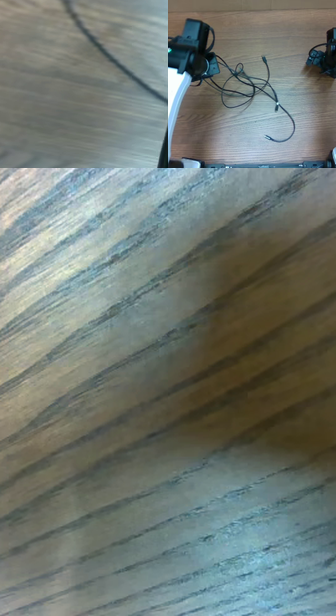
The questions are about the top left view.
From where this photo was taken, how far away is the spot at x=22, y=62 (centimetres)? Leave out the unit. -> 34.6
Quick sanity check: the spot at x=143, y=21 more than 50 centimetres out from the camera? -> Nope.
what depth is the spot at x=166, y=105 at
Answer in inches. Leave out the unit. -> 13.1
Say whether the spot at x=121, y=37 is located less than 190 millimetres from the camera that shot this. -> Nope.
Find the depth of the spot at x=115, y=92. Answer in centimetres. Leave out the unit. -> 33.8
